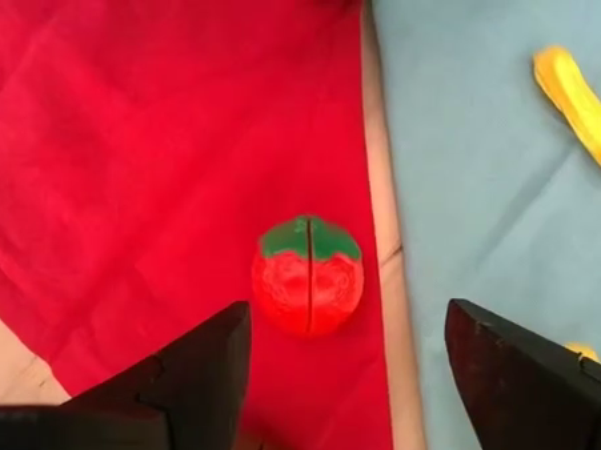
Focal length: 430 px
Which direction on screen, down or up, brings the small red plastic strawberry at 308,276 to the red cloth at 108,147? Up.
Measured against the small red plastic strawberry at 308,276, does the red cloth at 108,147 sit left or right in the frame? Left.
